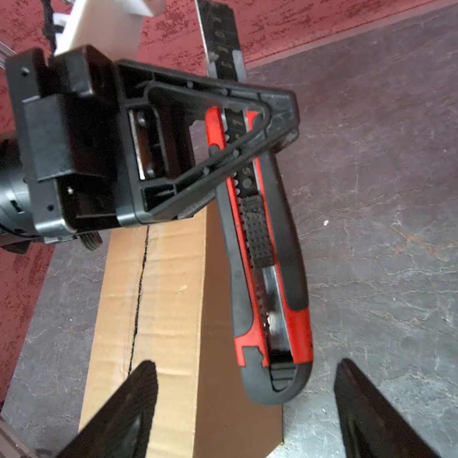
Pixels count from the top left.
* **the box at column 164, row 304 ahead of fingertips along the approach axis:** 116 mm.
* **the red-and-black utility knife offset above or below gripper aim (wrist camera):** 3 mm up.
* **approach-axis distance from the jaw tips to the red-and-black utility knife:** 43 mm.
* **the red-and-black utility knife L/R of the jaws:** Right.
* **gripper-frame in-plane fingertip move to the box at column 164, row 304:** 63 mm left and 74 mm down.
